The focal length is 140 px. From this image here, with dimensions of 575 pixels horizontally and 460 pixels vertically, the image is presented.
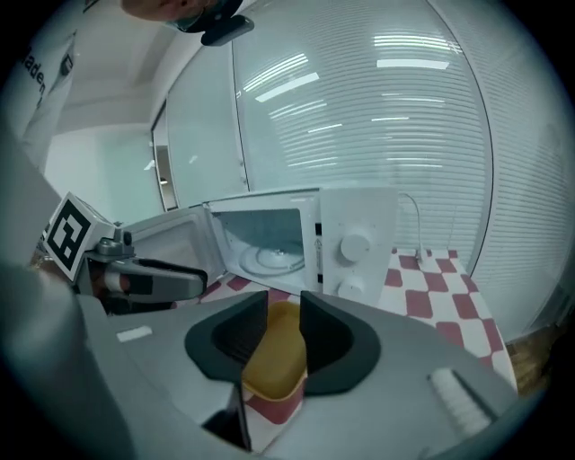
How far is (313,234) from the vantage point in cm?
24.0

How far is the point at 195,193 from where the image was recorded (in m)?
1.077

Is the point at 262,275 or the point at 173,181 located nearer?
the point at 262,275

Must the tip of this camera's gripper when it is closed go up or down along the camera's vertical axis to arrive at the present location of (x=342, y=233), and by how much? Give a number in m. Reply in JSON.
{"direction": "up", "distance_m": 0.044}

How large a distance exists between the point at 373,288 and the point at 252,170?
70.8 centimetres

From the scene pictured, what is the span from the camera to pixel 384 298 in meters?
0.270

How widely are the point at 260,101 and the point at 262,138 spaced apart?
19.7cm

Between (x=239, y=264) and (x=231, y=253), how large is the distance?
2.59 inches

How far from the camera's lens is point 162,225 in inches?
10.60

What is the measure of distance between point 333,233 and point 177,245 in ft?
1.274

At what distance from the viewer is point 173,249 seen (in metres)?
0.301

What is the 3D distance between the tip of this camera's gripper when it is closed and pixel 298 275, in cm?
24.2

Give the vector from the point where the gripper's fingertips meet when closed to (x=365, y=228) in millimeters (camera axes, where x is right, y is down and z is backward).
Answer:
(107, -51, -54)

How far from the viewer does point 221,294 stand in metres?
0.359

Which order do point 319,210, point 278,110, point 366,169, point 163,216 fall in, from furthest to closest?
point 278,110
point 366,169
point 163,216
point 319,210

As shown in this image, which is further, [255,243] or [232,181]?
[232,181]

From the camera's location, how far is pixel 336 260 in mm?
194

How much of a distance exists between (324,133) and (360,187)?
1.472 ft

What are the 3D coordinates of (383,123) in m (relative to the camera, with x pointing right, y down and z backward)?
(0.339, -0.367, -0.352)

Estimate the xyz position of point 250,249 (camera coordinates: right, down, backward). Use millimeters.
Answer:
(-144, 87, -509)

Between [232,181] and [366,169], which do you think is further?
[232,181]

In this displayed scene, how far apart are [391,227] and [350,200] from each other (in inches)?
2.41

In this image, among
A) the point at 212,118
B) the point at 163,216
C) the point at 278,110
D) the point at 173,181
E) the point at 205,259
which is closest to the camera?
the point at 163,216

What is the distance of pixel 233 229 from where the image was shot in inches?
18.41

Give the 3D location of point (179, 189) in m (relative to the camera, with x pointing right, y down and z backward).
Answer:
(-1.207, -0.421, -1.249)

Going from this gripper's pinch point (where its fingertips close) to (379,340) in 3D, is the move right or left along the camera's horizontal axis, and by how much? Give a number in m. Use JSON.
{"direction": "right", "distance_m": 0.047}

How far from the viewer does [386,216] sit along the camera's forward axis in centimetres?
14.3
